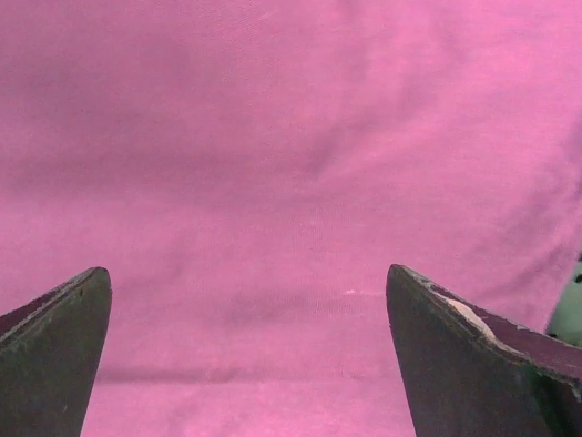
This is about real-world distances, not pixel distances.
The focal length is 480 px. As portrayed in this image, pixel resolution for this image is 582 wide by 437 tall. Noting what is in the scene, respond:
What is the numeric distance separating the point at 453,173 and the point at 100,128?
15.7 centimetres

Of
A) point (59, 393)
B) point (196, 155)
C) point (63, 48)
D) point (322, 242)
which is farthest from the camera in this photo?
point (322, 242)

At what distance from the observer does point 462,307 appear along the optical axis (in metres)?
0.109

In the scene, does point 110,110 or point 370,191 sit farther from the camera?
point 370,191

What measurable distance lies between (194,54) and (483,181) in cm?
14.2

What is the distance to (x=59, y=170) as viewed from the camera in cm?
20.0

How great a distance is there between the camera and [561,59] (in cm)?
20.4

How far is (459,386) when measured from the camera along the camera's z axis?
9.9cm

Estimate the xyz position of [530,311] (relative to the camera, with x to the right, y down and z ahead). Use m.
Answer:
(0.128, 0.050, 0.267)

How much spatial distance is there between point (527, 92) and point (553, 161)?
38mm

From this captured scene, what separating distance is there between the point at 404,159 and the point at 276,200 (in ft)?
0.196

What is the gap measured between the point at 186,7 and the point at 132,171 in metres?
0.072

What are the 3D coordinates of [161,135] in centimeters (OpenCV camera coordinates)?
(-5.5, -3.5, 19.9)

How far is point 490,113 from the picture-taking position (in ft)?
0.696

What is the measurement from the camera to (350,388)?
28.8 cm

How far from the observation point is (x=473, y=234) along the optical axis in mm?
242

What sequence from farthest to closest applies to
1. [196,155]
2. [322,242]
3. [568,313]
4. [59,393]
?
[568,313] > [322,242] > [196,155] > [59,393]

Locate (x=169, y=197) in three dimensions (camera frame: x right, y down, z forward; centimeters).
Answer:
(-5.5, -0.9, 21.3)

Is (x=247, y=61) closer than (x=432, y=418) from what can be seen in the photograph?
No

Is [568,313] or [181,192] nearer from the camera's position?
[181,192]

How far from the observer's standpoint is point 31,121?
0.188 meters

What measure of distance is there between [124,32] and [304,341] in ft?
0.586

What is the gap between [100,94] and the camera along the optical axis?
7.36 inches
